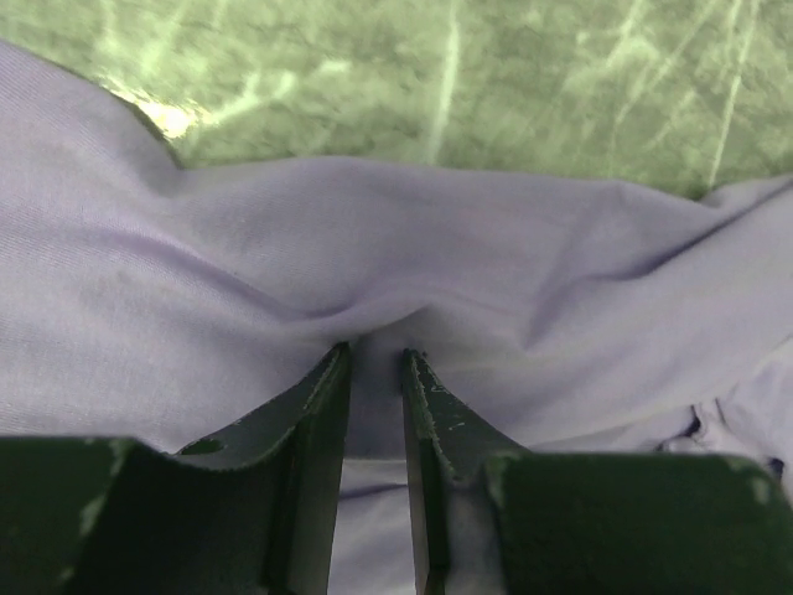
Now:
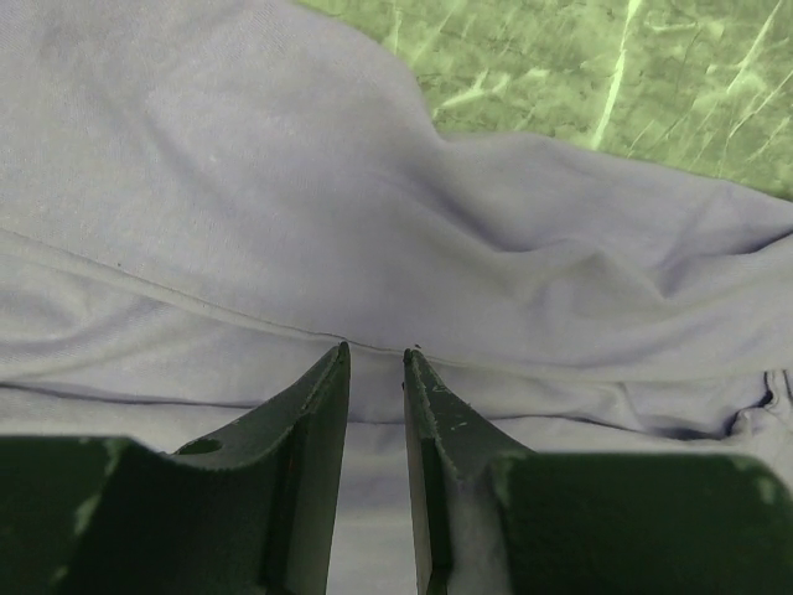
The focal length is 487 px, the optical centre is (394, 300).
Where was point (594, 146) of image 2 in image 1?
[431, 156]
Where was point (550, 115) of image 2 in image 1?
[363, 121]
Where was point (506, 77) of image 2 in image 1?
[289, 76]
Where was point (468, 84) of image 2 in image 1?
[237, 92]
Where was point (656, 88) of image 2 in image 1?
[508, 70]
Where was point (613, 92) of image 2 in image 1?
[449, 81]
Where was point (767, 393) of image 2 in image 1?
[694, 421]
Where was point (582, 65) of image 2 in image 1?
[399, 49]
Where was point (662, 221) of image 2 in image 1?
[531, 241]
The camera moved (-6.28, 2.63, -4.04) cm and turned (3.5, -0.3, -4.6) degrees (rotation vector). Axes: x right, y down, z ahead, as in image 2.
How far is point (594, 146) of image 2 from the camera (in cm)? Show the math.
Same point in image 1: (431, 156)
Lens distortion: small
Corrected for the turn = (431, 156) rotated by (-3.5, 0.3, 4.6) degrees = (443, 191)
Disparity in x = 443 - 594 = -151 px
Pixels from centre = 443 - 394 = 49 px
Depth = (focal length * move right - pixels from centre * move ahead) / disparity = (487 * (-6.28) - 49 * (-4.04)) / (-151) = (-3058.36 - (-197.96)) / (-151) = -2860.4 / (-151) = 18.9 cm
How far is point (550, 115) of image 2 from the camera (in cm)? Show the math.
Same point in image 1: (363, 121)
Lens distortion: small
Corrected for the turn = (363, 121) rotated by (-3.5, 0.3, 4.6) degrees = (379, 152)
Disparity in x = 379 - 550 = -171 px
Pixels from centre = 379 - 394 = -15 px
Depth = (focal length * move right - pixels from centre * move ahead) / disparity = (487 * (-6.28) - (-15) * (-4.04)) / (-171) = (-3058.36 - 60.6) / (-171) = -3118.96 / (-171) = 18.2 cm
